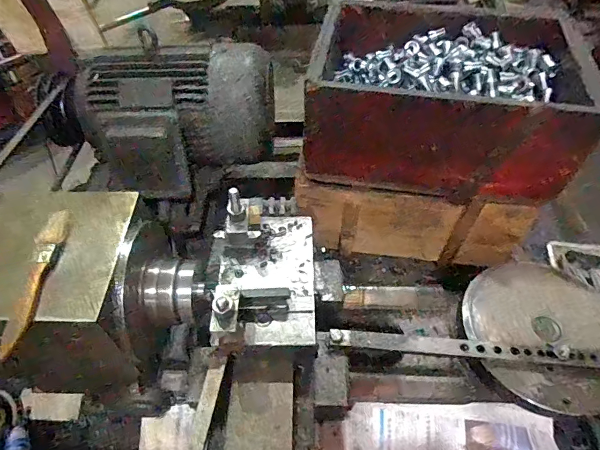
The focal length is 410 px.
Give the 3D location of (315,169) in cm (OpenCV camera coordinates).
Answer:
(2.1, -8.1, 61.6)

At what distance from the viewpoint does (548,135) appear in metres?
0.504

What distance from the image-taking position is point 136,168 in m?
0.607

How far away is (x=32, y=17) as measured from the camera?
0.776 m

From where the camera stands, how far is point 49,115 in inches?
26.14

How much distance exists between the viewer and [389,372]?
18.84 inches

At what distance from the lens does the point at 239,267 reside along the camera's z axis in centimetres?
49.3

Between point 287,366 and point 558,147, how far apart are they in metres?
0.419

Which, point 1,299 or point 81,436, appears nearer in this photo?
point 1,299

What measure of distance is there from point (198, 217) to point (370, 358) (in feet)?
1.233

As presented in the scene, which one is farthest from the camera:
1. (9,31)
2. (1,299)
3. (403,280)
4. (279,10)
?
(279,10)

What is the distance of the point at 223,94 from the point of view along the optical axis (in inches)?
24.33

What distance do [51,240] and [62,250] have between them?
0.049 feet

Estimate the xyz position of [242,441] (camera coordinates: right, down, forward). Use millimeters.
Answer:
(-59, 219, 406)

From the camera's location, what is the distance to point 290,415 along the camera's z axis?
0.422m

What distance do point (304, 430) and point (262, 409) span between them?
49 mm

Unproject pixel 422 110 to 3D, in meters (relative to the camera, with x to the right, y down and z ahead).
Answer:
(0.147, -0.138, 0.517)

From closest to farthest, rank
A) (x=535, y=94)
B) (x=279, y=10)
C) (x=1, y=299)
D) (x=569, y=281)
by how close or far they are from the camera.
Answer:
(x=1, y=299) → (x=569, y=281) → (x=535, y=94) → (x=279, y=10)

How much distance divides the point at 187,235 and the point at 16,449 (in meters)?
0.372

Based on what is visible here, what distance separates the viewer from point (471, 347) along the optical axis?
18.81 inches

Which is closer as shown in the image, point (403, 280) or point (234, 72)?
point (234, 72)

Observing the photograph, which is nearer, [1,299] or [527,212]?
[1,299]

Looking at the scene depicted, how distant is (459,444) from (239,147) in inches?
20.29
